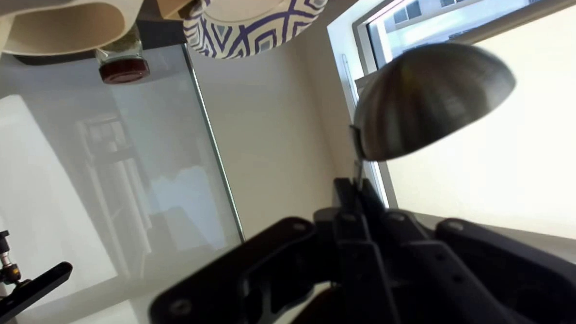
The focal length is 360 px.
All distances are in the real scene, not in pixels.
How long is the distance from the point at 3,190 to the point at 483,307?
70.45 inches

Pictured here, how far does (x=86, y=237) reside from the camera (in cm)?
154.9

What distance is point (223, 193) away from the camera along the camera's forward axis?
1770 millimetres

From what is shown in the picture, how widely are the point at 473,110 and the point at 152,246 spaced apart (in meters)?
1.74

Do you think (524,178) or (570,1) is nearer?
(570,1)

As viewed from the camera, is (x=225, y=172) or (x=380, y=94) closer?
(x=380, y=94)

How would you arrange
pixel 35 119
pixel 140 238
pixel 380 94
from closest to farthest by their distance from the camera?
pixel 380 94
pixel 35 119
pixel 140 238

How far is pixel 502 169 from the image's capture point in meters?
1.07

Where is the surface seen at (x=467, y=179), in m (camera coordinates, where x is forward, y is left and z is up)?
(1.202, -0.604, -0.060)

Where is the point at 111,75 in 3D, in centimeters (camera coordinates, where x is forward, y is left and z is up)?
(33.0, 16.4, 8.0)

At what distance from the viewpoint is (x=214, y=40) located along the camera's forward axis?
1.229 feet

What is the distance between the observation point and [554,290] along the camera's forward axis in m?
0.10

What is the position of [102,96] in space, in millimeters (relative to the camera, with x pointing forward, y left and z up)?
(1536, 802, 285)

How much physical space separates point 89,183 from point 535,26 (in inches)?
64.89

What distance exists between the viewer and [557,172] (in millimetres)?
930

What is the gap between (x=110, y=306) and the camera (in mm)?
1625

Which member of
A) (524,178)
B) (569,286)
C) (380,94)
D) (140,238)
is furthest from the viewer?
(140,238)

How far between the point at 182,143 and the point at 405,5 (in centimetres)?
113.5

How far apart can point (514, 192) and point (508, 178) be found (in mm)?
48

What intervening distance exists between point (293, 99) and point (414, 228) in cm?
173.8

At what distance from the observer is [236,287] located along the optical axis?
9.1cm

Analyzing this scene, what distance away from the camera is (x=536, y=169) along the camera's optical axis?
973mm

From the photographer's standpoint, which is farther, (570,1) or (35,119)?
(35,119)
